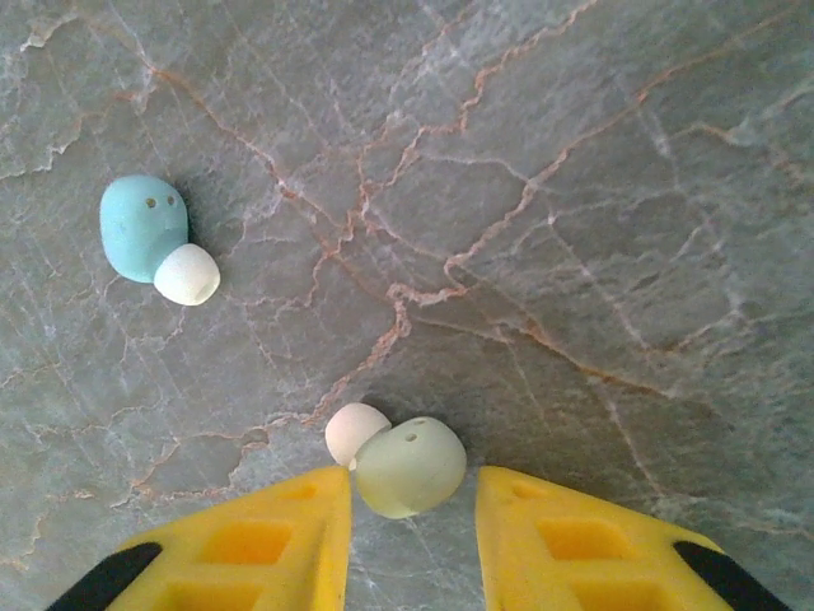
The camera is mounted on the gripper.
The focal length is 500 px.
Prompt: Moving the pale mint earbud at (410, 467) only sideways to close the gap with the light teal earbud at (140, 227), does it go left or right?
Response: left

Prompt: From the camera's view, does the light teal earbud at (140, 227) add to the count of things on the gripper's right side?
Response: no

